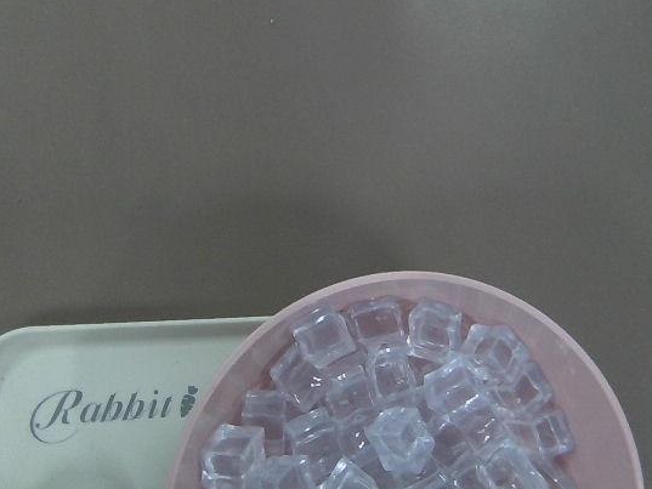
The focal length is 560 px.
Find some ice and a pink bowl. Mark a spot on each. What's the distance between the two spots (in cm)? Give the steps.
Ice: pixel (233, 448), depth: about 25.1 cm
Pink bowl: pixel (604, 466), depth: about 25.7 cm
Gap across the image: about 16.8 cm
Depth gap = 25.7 - 25.1 = 0.6 cm
Total distance = sqrt(gap across the image^2 + depth gap^2) = sqrt(16.8^2 + 0.6^2) = 16.8 cm
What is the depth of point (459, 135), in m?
0.354
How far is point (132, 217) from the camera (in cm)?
32.3
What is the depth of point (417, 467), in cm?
26.3
